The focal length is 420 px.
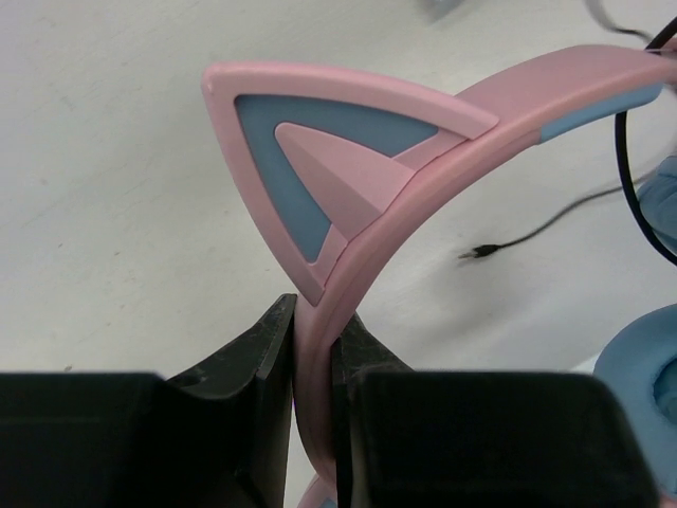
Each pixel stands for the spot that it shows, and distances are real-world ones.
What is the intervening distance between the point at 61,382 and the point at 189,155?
0.314 metres

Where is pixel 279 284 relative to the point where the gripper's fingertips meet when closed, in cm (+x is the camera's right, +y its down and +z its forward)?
(-3.5, 0.4, 17.8)

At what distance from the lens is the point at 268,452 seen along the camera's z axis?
0.266ft

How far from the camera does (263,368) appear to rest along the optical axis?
0.083 meters

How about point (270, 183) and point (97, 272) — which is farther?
point (97, 272)

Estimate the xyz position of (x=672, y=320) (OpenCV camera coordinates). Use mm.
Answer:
(133, 24, 160)

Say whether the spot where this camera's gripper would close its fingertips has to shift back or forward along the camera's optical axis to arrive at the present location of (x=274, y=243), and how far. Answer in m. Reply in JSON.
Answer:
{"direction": "back", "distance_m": 0.062}

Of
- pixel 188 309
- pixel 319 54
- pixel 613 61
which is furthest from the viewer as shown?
pixel 188 309

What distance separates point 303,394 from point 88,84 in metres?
0.327

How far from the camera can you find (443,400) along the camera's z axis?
32mm

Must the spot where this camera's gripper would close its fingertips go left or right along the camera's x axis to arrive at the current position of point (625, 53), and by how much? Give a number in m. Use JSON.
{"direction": "right", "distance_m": 0.062}

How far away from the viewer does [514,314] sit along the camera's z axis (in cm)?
32.2

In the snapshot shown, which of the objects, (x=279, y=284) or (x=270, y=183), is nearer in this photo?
(x=270, y=183)

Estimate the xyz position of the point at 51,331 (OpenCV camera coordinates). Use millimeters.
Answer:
(-230, 61, 339)

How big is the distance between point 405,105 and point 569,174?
0.961 feet

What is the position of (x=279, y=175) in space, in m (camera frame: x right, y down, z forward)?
(-0.010, -0.016, 0.080)

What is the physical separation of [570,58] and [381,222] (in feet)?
0.171

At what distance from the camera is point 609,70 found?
0.251 ft

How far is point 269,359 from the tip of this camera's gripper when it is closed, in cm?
6.2

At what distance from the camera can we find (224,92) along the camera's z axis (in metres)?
0.070

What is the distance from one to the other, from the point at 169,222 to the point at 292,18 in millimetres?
182

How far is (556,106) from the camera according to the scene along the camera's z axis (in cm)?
7.5

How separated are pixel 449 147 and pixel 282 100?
3.2cm

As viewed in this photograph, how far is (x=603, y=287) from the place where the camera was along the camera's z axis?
1.041 feet

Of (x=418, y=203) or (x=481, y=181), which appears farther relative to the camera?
(x=481, y=181)

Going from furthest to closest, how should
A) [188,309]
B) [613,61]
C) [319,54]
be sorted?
[188,309]
[319,54]
[613,61]

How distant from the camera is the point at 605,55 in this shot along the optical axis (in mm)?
81
